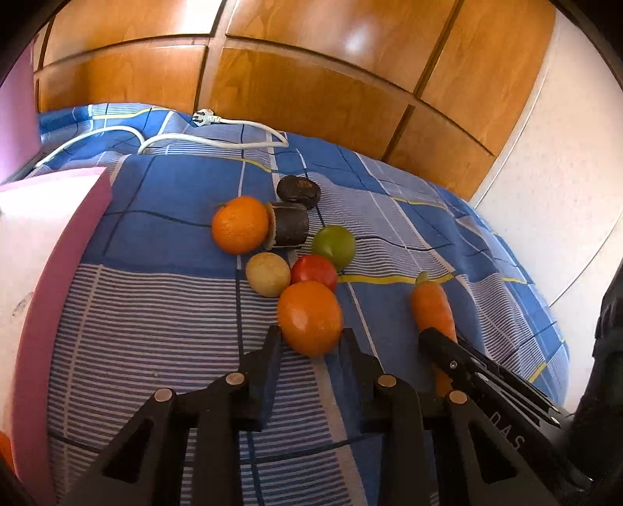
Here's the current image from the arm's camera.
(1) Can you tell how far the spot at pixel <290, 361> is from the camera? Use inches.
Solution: 4.6 in from the camera.
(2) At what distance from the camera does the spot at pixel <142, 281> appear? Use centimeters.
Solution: 11.6 cm from the camera.
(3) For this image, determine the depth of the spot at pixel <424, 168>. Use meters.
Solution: About 0.491 m.
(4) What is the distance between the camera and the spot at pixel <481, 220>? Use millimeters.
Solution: 462 mm.
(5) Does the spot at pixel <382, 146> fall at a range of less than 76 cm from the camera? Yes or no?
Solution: yes
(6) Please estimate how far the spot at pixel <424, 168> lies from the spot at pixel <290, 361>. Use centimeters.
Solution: Just about 55.4 cm.
